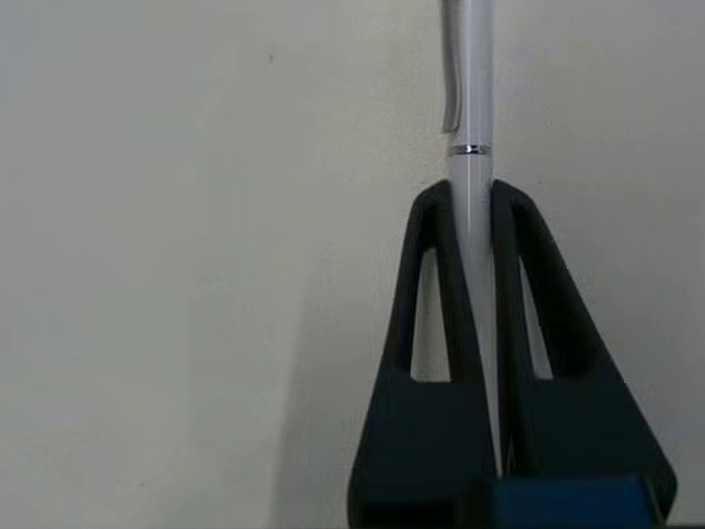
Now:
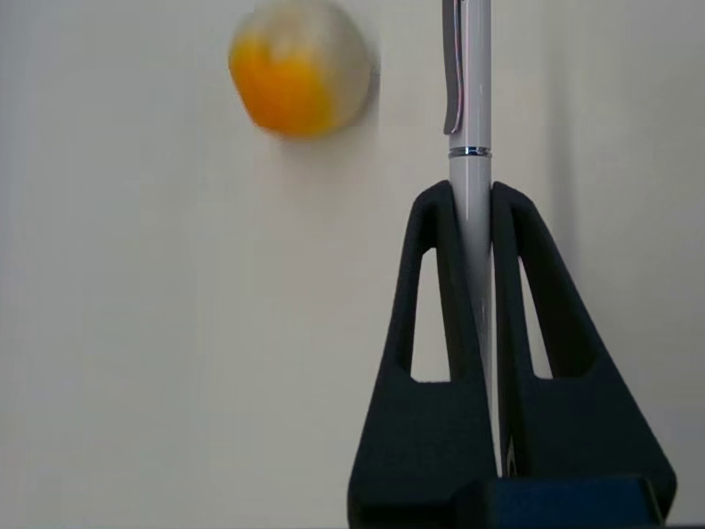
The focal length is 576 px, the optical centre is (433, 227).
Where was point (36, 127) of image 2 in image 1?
out of view
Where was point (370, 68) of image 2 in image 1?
out of view
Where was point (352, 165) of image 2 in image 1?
out of view
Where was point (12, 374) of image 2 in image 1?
out of view
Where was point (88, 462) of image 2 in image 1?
out of view
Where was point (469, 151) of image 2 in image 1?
moved
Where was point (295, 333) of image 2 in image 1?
out of view
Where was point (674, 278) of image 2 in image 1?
out of view
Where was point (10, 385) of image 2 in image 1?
out of view
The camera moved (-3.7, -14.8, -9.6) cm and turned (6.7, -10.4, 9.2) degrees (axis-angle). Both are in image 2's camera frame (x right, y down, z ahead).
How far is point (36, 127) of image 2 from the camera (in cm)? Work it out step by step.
In image 1: out of view, so can't triangulate
Depth by eye ≈ 32.3 cm
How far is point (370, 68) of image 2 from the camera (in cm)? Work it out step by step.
In image 1: out of view, so can't triangulate
Depth by eye ≈ 26.5 cm
